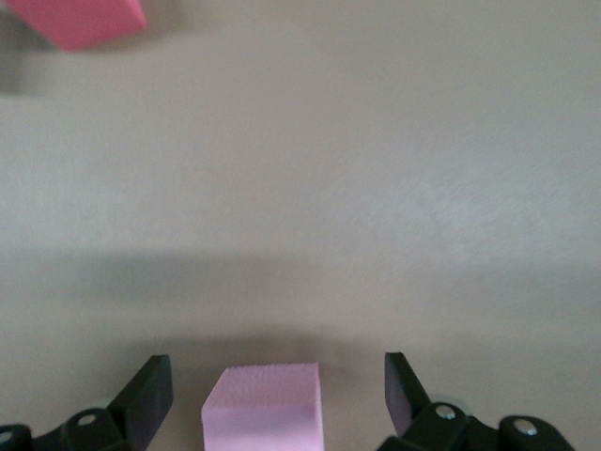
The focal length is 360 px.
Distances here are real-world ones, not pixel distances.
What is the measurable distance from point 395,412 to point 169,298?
0.17m

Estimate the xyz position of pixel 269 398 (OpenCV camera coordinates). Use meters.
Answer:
(-0.017, 0.088, 0.185)

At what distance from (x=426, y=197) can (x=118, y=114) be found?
217 mm

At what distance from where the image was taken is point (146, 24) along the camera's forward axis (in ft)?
0.82

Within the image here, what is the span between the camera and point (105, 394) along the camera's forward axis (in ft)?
0.78

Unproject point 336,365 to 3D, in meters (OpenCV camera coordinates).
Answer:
(0.022, 0.091, 0.237)

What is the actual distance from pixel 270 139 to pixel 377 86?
0.264 ft

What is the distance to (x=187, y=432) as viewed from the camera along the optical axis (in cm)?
23.5

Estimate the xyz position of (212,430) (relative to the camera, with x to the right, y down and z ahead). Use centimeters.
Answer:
(-4.4, 9.9, 17.5)

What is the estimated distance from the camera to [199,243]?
24.3 cm

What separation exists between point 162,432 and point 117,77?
0.24 metres

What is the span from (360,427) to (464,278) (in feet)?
0.39

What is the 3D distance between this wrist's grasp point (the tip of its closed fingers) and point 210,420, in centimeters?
5.0

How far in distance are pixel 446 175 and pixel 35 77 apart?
291 millimetres

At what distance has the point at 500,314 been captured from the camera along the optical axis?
236mm

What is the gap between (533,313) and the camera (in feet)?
0.77

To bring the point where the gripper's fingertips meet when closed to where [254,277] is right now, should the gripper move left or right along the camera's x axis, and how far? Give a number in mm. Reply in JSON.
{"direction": "left", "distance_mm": 21}

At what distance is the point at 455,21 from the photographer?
0.804 ft

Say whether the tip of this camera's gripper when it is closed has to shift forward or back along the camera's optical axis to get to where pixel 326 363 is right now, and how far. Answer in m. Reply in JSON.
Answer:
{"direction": "forward", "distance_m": 0.074}

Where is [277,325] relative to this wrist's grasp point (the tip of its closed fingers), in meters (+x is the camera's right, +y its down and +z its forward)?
(-0.006, 0.005, 0.076)

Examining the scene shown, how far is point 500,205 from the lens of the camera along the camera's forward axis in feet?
0.78

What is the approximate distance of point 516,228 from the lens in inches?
9.38
